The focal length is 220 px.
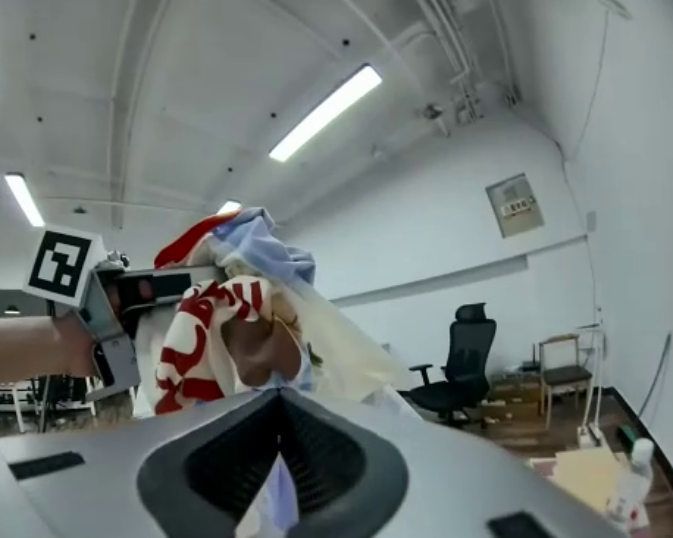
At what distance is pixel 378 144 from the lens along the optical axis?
265.1 centimetres

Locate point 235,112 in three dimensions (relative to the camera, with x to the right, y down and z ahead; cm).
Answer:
(-99.5, -172.8, 196.5)

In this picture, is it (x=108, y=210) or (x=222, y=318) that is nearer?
(x=222, y=318)

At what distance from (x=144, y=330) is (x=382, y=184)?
3.175 meters

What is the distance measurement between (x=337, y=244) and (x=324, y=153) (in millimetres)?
1328

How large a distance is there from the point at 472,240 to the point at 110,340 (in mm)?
2795

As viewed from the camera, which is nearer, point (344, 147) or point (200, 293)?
point (200, 293)

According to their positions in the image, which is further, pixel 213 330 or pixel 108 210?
pixel 108 210

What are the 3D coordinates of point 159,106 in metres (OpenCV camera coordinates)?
(-1.664, -1.712, 1.505)

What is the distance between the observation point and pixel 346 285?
10.932 feet

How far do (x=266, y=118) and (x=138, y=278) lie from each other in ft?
8.897

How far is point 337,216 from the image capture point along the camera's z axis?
344.6 centimetres

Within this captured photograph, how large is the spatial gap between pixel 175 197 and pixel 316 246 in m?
2.496

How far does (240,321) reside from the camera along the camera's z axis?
16.8cm

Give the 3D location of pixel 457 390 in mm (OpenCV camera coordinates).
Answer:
(1085, 1005, 1724)

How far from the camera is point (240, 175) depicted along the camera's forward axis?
2828 mm

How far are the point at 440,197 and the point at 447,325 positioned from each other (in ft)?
4.785

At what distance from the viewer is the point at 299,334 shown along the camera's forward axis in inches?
6.89

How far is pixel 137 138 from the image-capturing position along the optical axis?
1.682 m

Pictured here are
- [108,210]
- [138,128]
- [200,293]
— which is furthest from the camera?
[108,210]

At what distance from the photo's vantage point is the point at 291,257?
196 millimetres

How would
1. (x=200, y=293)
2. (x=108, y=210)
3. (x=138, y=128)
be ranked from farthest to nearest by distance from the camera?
(x=108, y=210), (x=138, y=128), (x=200, y=293)

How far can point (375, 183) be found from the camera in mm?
3046
